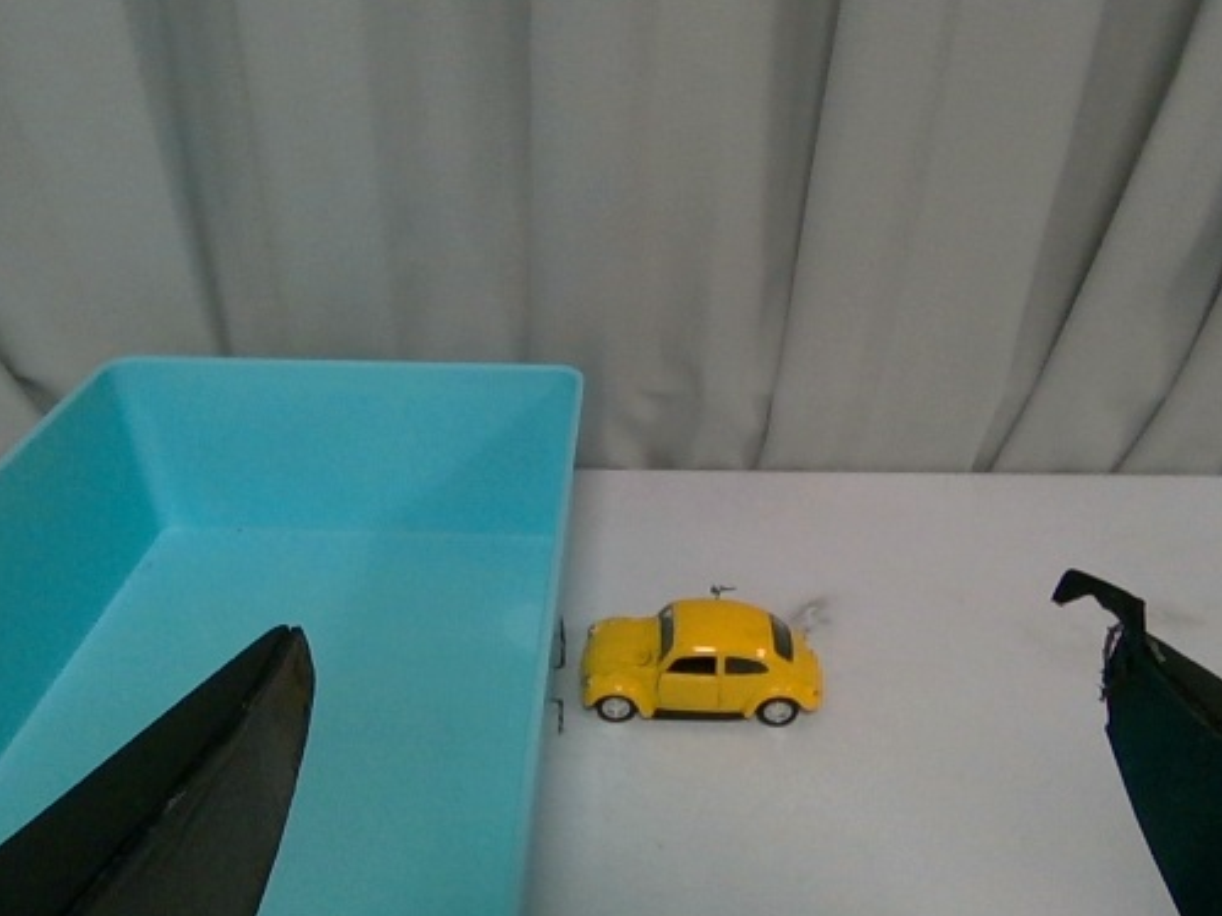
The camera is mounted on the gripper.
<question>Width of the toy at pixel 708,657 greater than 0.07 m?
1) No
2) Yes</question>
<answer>1</answer>
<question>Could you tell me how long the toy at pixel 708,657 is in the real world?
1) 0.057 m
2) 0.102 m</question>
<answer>2</answer>
